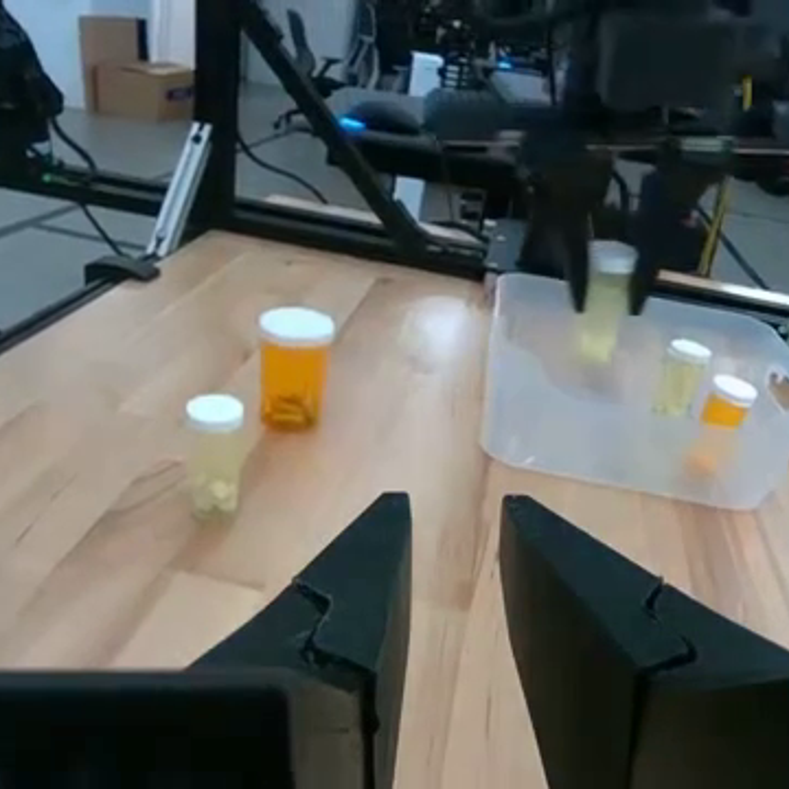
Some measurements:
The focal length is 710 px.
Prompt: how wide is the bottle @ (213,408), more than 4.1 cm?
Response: no

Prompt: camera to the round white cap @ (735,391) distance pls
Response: 42.7 cm

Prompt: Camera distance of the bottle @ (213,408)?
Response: 33.2 cm

